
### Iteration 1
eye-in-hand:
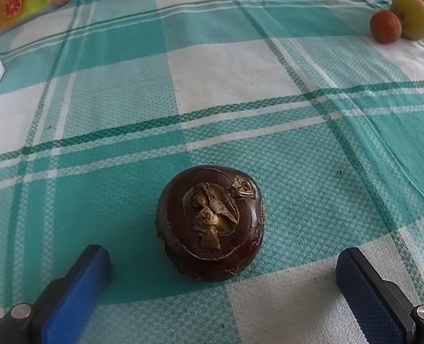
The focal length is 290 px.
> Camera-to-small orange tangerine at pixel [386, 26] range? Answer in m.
0.21
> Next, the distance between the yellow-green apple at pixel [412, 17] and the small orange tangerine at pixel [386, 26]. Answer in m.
0.04
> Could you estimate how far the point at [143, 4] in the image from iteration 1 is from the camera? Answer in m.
0.28

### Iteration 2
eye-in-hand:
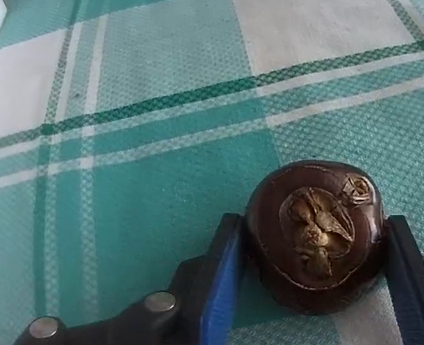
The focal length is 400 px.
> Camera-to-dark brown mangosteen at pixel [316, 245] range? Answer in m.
0.10
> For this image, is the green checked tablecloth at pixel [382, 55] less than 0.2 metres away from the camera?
yep
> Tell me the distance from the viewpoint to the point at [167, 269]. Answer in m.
0.13
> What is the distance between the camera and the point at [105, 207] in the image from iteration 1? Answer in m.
0.13

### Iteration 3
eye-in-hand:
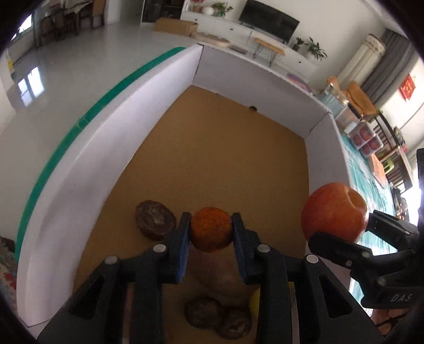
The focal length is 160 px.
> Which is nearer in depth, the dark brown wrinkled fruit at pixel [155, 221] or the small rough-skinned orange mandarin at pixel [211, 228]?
small rough-skinned orange mandarin
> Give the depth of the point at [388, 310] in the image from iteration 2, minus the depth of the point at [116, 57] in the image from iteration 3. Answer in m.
-1.14
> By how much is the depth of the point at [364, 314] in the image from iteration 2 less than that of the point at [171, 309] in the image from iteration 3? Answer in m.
0.02
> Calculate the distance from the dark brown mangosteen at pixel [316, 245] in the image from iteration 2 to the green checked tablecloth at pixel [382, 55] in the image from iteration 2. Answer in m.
0.10
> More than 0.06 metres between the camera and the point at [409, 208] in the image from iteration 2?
yep
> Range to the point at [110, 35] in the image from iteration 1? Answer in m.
0.24
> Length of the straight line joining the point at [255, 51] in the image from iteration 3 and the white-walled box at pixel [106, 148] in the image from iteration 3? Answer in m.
2.72
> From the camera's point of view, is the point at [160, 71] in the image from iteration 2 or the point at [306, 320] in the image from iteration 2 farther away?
point at [160, 71] in the image from iteration 2
